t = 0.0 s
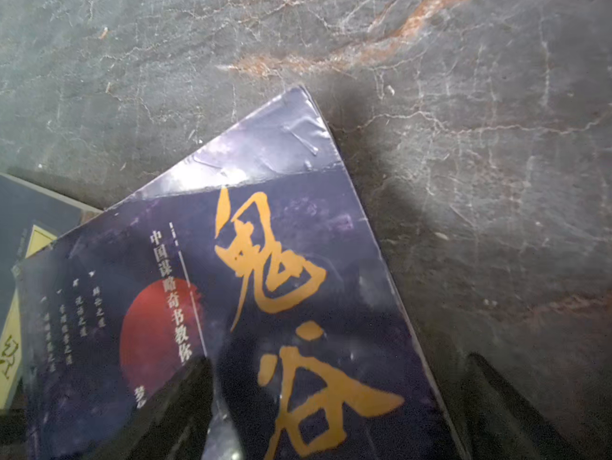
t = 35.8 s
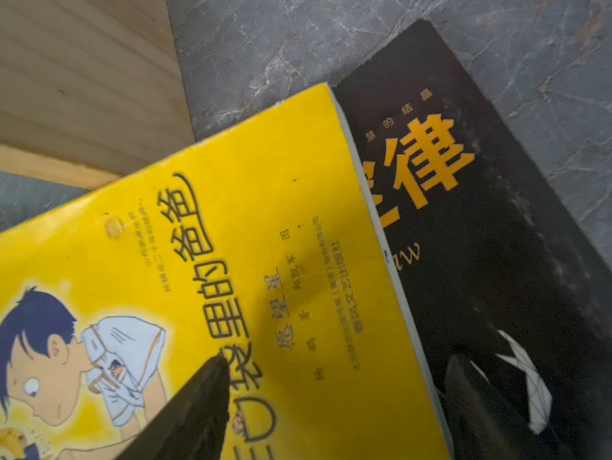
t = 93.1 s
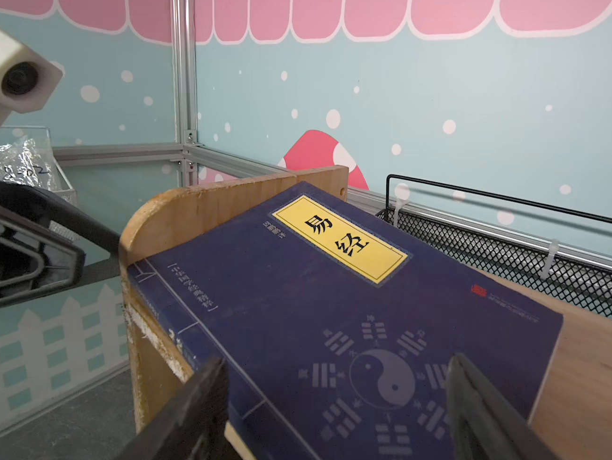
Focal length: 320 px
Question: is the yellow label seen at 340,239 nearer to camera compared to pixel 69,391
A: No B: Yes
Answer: B

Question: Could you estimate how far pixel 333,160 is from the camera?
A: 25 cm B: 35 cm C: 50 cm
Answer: C

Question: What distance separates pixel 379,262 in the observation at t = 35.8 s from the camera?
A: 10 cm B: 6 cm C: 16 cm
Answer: A

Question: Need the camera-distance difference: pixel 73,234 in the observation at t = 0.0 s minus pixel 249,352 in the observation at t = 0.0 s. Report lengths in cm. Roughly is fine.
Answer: 4 cm

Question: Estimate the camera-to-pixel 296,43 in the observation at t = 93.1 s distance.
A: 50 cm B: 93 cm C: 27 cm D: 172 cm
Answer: A

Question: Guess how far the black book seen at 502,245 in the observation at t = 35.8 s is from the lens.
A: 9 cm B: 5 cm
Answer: A

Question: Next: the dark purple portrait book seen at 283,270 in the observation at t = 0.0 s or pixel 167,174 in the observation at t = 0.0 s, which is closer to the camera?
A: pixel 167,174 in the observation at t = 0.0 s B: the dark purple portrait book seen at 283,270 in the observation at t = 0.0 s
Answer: B

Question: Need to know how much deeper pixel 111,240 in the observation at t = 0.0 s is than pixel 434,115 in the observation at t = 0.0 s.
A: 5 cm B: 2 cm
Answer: B

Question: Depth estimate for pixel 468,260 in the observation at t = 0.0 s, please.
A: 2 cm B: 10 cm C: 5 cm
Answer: B

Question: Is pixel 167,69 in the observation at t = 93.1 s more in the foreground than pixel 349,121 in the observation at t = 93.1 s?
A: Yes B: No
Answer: B

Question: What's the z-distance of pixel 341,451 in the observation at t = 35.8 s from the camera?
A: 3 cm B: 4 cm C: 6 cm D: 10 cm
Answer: D

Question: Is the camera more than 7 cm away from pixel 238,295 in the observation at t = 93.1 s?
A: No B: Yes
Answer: B

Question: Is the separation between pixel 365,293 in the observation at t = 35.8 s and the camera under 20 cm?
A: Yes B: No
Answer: A

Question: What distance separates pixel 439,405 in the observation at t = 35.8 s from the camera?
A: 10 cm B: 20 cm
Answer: A

